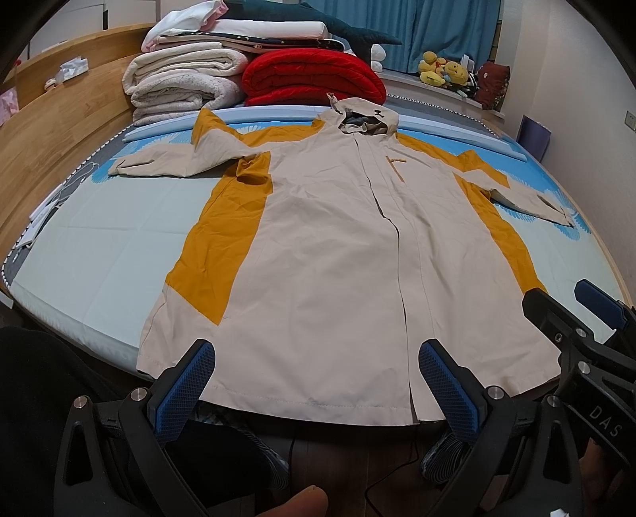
Input: How far does the camera sit from the red quilt (mm)? Digits only.
Output: 728
Input: Quick check: how far is the spot at 286,331 from the spot at 183,114 (mm)? Digits only.
Output: 1006
Input: If I'm looking through this camera, how far away is the spot at 214,290 (mm)? Digits only.
Output: 288
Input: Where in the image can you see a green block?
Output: Green block not found
